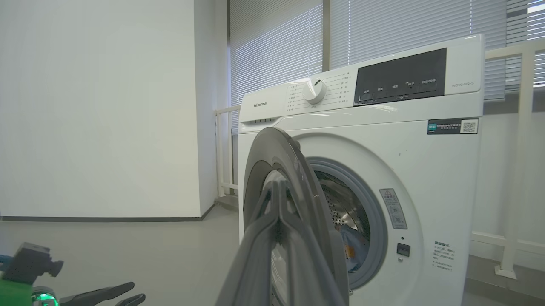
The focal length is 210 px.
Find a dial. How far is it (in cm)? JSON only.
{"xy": [315, 88], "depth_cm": 41.8}
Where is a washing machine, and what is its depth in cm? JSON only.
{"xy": [377, 118], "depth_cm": 35.7}
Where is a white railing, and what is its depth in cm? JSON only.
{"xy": [222, 186], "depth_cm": 196.7}
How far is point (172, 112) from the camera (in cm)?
143.5
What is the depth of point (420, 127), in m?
0.319
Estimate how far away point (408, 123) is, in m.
0.330
